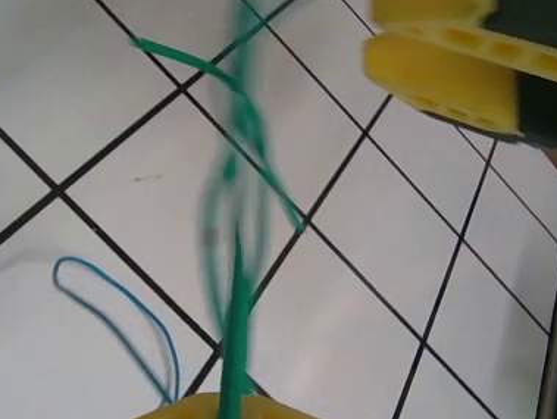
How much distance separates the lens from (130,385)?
8.91 inches

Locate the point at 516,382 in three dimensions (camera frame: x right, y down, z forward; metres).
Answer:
(0.151, 0.111, 0.385)

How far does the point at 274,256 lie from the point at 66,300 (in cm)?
11.3

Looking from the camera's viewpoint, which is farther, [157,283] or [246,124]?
[246,124]

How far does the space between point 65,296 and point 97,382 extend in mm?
36

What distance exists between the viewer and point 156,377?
0.235 m

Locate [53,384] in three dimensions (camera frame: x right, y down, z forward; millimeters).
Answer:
(-84, 65, 208)

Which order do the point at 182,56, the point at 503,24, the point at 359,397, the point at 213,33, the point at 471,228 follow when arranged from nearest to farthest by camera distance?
1. the point at 503,24
2. the point at 359,397
3. the point at 182,56
4. the point at 213,33
5. the point at 471,228

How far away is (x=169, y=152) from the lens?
11.36 inches

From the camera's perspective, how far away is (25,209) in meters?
0.229

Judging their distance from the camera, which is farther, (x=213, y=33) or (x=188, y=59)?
(x=213, y=33)

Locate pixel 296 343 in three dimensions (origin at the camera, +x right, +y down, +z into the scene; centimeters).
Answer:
(0.8, 6.6, 28.8)

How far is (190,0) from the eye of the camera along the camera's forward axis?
346mm

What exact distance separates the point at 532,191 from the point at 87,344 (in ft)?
1.368

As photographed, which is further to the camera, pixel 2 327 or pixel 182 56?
pixel 182 56

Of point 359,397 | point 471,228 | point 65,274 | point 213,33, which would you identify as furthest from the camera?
point 471,228

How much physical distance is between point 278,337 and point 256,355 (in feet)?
0.054

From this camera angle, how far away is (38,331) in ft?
0.698

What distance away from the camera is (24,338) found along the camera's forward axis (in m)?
0.208

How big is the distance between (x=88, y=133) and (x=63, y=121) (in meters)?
0.012

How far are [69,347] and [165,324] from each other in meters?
0.044

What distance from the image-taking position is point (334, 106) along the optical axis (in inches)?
15.35

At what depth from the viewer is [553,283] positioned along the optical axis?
47.1 cm
